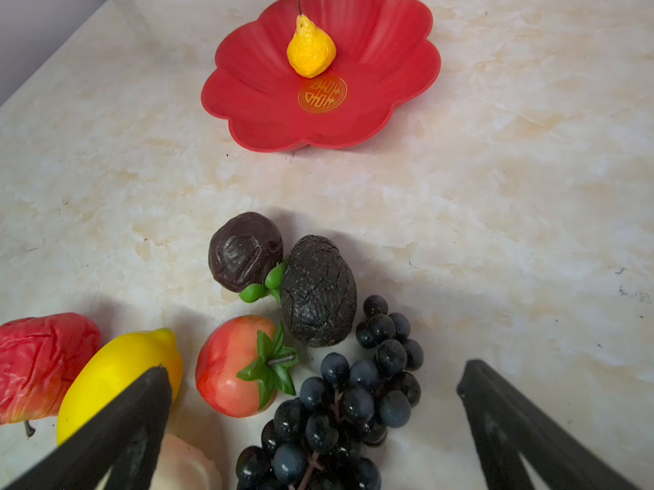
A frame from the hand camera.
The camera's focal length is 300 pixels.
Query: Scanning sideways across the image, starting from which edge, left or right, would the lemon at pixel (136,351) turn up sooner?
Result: left
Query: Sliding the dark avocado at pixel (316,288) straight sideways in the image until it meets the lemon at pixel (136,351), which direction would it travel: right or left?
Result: left
